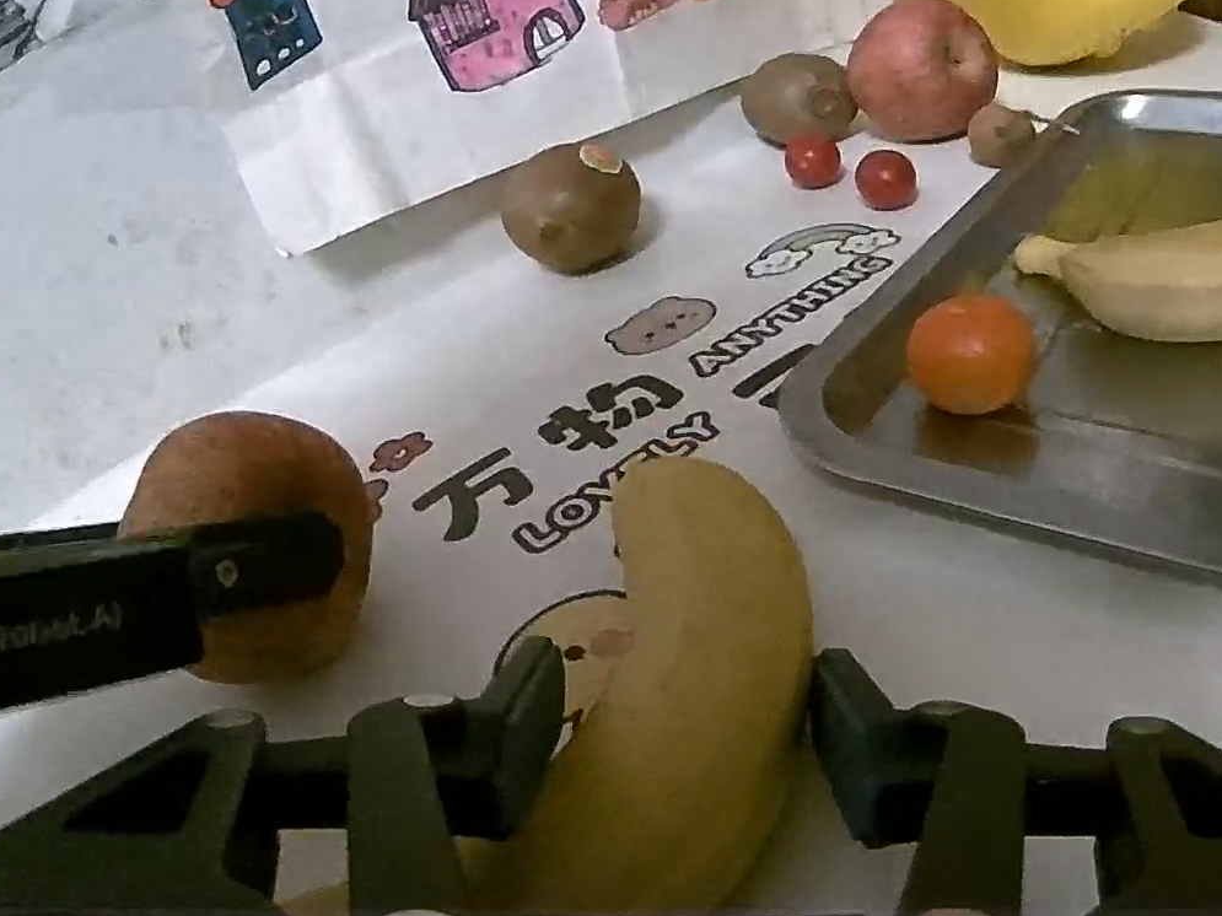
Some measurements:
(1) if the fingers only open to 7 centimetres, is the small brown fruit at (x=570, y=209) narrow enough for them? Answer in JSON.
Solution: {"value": true}
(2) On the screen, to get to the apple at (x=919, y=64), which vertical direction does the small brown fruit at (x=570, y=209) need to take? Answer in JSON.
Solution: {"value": "up"}
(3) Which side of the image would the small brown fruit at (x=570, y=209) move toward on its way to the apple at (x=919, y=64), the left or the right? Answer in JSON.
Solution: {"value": "right"}
